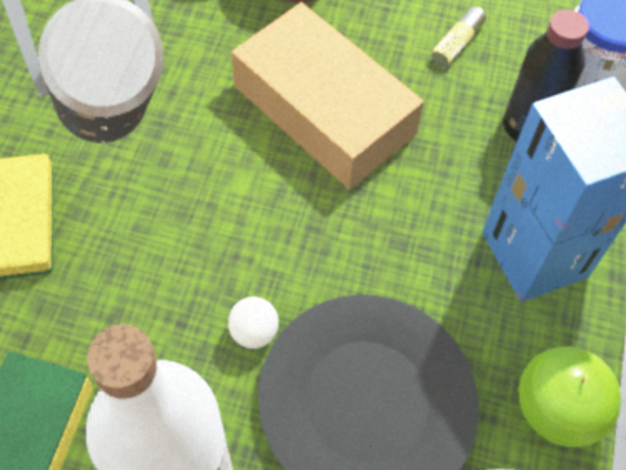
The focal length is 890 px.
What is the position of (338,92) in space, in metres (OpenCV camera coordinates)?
(0.023, -0.127, 0.783)

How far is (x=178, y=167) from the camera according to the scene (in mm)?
806

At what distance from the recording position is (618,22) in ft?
2.488

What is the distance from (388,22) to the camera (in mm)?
890

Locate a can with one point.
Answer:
(100, 65)

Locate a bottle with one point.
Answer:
[548, 67]

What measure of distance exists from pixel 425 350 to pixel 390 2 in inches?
14.84

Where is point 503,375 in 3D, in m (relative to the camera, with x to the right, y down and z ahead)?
(0.150, 0.110, 0.724)

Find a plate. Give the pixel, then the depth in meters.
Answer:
[368,404], 0.706 meters

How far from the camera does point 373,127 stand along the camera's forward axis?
30.17 inches

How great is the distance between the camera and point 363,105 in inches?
30.58

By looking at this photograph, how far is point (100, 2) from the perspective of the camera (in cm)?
36.7

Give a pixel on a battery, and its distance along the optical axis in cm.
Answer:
[458, 37], 85.6 cm

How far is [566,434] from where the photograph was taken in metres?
0.657

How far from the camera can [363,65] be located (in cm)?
79.7
